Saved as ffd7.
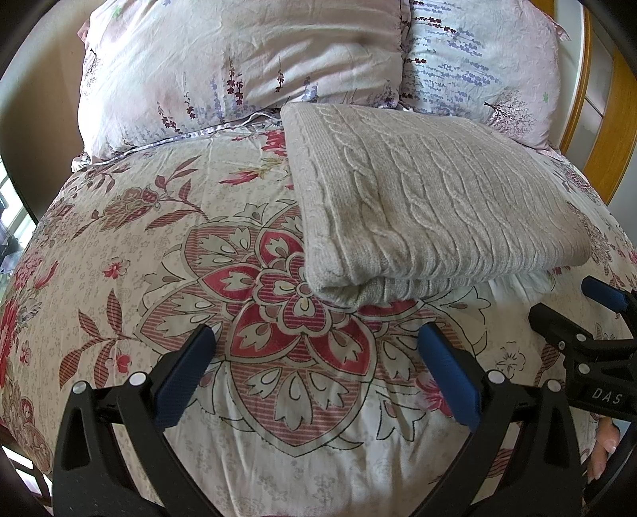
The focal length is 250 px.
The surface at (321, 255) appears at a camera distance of 99 millimetres.
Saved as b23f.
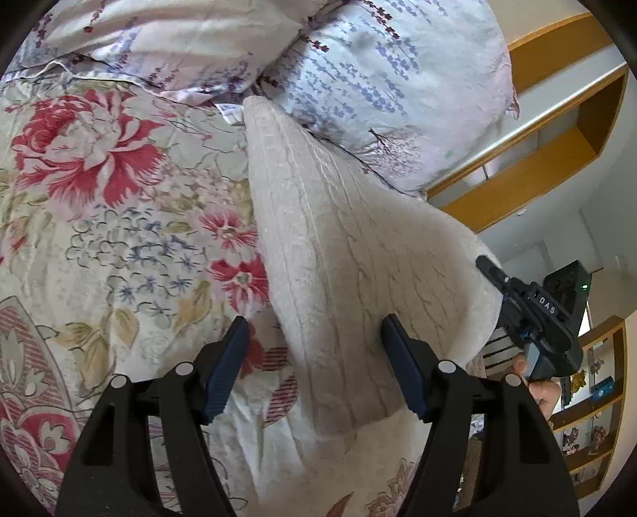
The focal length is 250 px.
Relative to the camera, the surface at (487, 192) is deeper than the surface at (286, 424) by 1247 millimetres.
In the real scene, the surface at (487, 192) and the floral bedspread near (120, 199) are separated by 1851 millimetres, point to point.
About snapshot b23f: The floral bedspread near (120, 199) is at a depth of 95 millimetres.
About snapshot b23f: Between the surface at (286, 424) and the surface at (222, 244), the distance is 106 millimetres.
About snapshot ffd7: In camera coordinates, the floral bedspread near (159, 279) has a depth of 136 millimetres.
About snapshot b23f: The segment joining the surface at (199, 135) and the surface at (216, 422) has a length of 186 millimetres.
